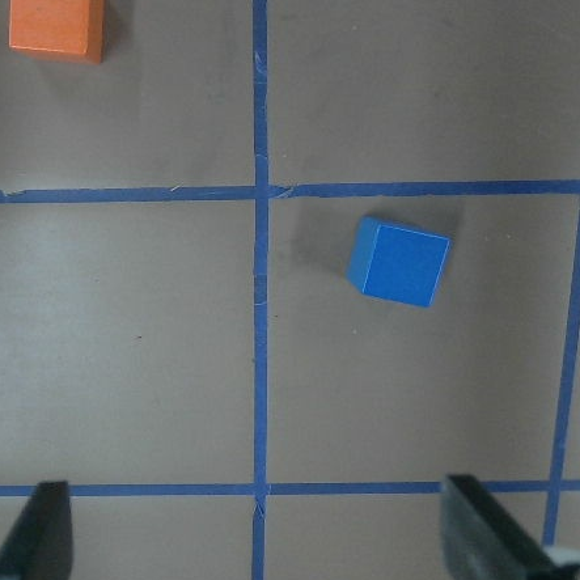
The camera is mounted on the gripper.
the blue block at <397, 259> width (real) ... 6.3 centimetres
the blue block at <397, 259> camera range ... 40.1 centimetres
